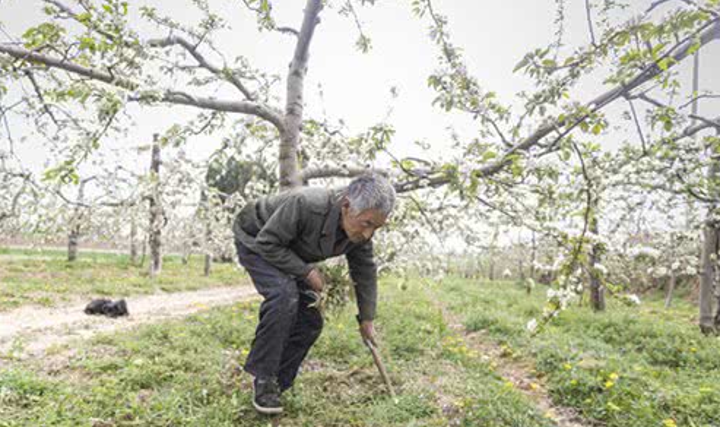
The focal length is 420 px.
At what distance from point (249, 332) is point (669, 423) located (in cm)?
512

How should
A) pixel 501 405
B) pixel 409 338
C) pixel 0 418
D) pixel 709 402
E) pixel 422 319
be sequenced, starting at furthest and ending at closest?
pixel 422 319
pixel 409 338
pixel 709 402
pixel 501 405
pixel 0 418

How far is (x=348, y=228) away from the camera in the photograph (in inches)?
124

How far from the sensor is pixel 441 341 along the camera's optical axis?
21.3 feet

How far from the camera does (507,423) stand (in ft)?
11.2

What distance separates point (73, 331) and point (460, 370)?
20.1 ft

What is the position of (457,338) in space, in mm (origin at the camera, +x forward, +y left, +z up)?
(6995, -1631, -2100)

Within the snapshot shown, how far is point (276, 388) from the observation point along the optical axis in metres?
3.39

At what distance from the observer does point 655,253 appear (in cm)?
301

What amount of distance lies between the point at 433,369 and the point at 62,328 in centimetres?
614

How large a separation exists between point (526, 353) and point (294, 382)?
3.57 metres

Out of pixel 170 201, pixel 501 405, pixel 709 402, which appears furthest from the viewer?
pixel 170 201

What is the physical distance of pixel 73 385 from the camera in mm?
3728

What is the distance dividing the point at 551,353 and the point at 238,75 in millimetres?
5428

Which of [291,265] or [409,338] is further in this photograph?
[409,338]

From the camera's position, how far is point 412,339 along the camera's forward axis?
6.09 m

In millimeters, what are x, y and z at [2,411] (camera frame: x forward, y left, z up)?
(3014, 2734, -1512)

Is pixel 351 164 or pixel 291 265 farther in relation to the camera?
pixel 351 164

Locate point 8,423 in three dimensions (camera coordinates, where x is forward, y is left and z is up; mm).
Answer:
(2765, 2467, -1469)

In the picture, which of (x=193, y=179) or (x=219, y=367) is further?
(x=193, y=179)

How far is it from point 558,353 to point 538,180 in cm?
276

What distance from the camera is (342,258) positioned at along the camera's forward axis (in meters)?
5.51

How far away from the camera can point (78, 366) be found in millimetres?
4317
